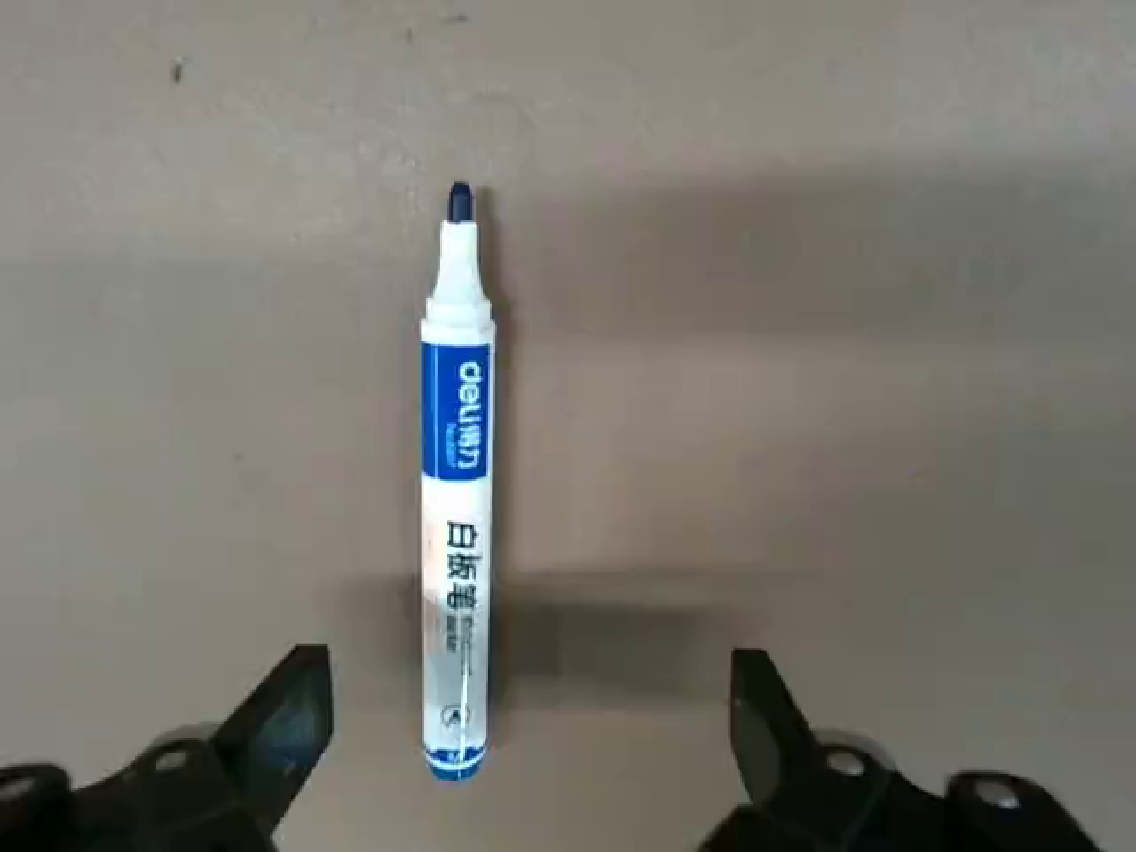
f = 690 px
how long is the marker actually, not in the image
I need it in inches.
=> Roughly 5.3 in.
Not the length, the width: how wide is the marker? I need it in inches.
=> Roughly 0.6 in.
